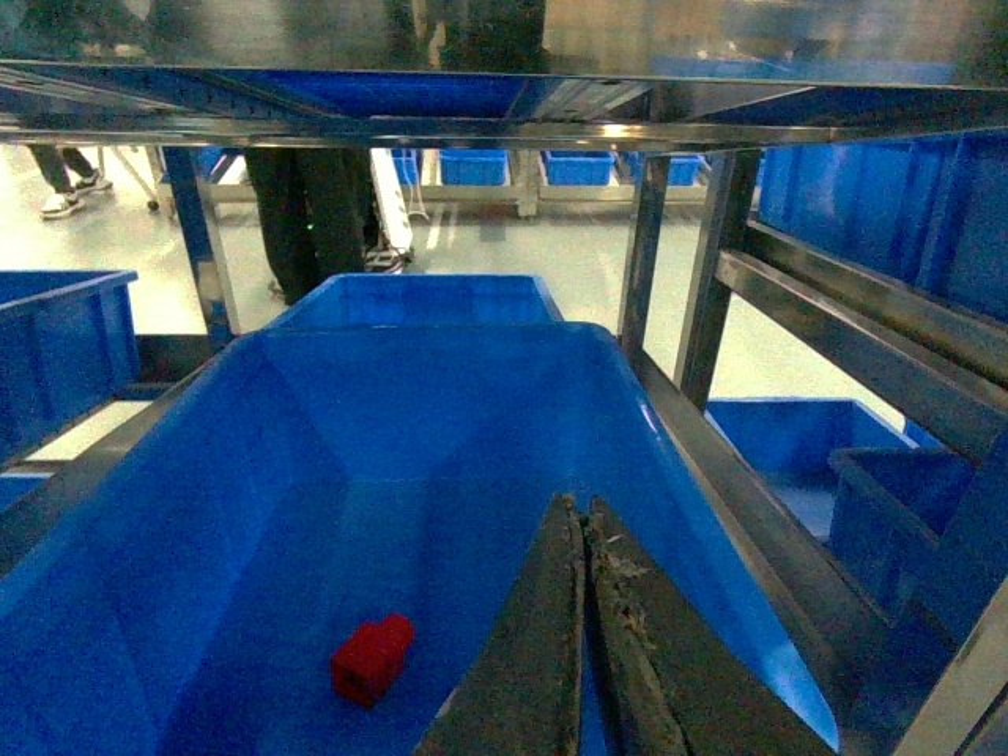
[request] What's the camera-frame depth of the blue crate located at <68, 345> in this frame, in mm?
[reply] The camera is separated from the blue crate located at <68, 345> by 843 mm.
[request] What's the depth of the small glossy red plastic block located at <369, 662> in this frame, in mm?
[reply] The camera is separated from the small glossy red plastic block located at <369, 662> by 396 mm.
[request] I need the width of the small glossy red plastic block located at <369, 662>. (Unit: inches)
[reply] Measured across, the small glossy red plastic block located at <369, 662> comes to 1.5 in.
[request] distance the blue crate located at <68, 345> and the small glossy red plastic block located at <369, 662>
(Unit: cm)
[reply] Measured point to point, the blue crate located at <68, 345> and the small glossy red plastic block located at <369, 662> are 71.1 cm apart.
